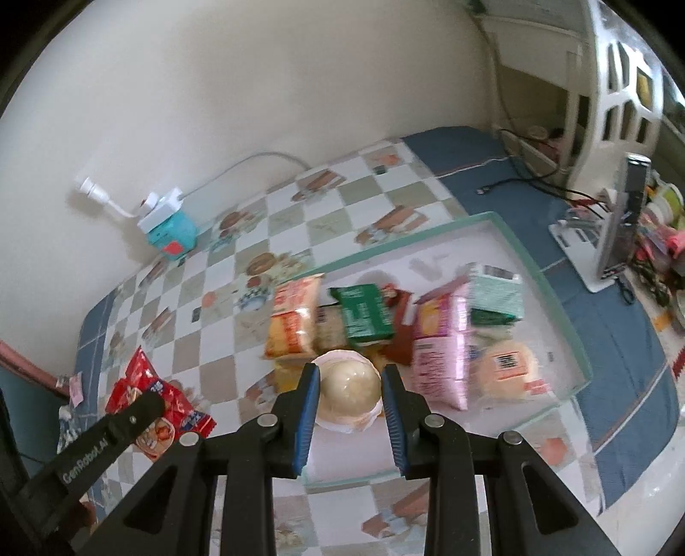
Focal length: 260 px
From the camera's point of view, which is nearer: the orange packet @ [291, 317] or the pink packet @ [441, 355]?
The pink packet.

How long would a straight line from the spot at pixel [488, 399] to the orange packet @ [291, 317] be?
20.5 cm.

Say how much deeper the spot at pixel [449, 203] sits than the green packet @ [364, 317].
10.9 cm.

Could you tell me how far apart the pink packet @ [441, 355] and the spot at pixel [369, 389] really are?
9.0 cm.

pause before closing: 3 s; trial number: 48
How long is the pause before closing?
3 s

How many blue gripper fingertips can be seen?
There are two blue gripper fingertips.

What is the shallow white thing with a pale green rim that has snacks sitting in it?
A tray

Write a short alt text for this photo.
A gripper with blue-tipped jaws reaches over a tray of packaged snacks on a checked tablecloth.

